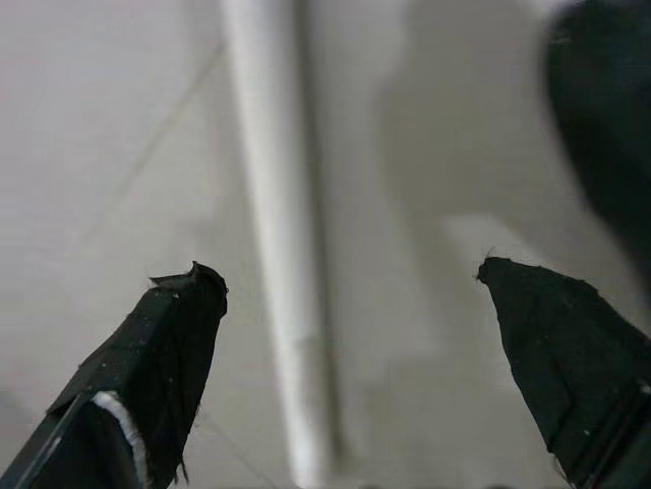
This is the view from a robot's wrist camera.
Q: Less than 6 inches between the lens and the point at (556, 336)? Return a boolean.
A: true
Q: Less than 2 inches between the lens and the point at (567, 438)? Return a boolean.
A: false
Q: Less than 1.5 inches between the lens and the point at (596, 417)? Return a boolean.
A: false
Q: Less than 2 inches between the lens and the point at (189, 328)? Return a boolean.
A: false
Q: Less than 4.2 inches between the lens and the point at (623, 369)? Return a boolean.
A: true
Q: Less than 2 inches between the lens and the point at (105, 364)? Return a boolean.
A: false
